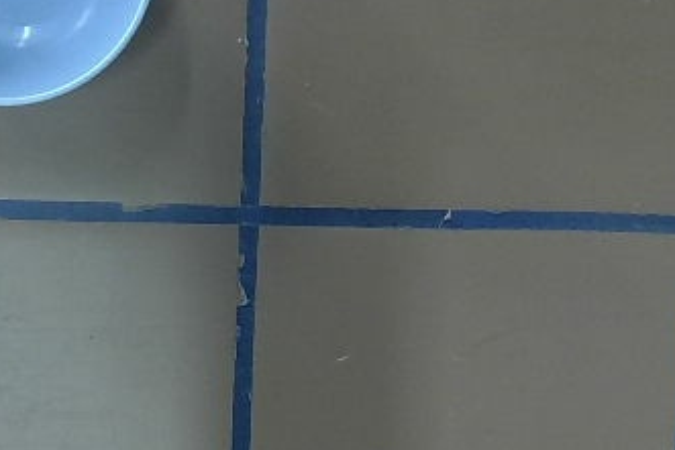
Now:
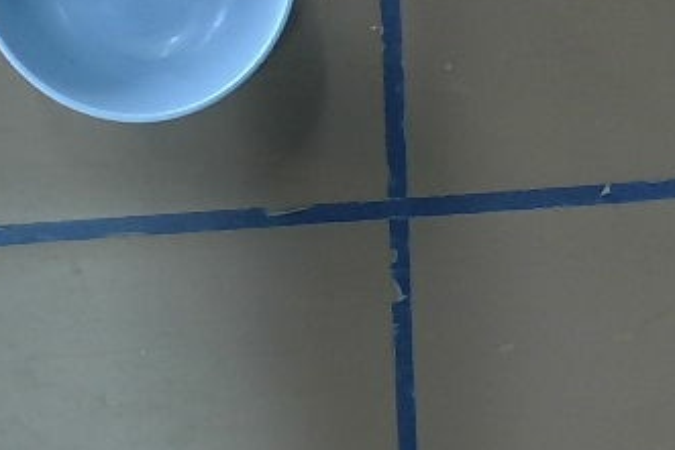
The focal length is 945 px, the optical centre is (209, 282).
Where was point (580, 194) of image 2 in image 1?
[422, 219]
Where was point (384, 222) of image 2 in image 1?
[235, 228]
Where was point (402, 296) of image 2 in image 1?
[247, 300]
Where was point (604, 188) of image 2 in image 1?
[447, 213]
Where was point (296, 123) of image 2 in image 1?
[157, 124]
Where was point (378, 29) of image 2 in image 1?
[242, 43]
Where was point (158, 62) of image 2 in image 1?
[23, 51]
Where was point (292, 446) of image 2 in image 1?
[130, 438]
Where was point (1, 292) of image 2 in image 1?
out of view
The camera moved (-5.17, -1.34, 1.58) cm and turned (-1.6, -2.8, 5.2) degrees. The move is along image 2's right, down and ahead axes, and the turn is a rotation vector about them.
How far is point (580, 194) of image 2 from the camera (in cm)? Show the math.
In image 1: (422, 219)
Lens distortion: small
Without the rotation = (422, 219) rotated by (1.6, 2.8, -5.2) degrees = (464, 170)
Shift in x = 464 - 580 = -116 px
Pixels from centre = 464 - 209 = 255 px
Depth = (focal length * move right - pixels from centre * move ahead) / shift = (945 * (-5.17) - 255 * 1.58) / (-116) = (-4885.65 - 402.9) / (-116) = -5288.55 / (-116) = 45.6 cm
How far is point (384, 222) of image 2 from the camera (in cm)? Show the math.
In image 1: (235, 228)
Lens distortion: small
Without the rotation = (235, 228) rotated by (1.6, 2.8, -5.2) degrees = (275, 197)
Shift in x = 275 - 384 = -109 px
Pixels from centre = 275 - 209 = 66 px
Depth = (focal length * move right - pixels from centre * move ahead) / shift = (945 * (-5.17) - 66 * 1.58) / (-109) = (-4885.65 - 104.28) / (-109) = -4989.93 / (-109) = 45.8 cm
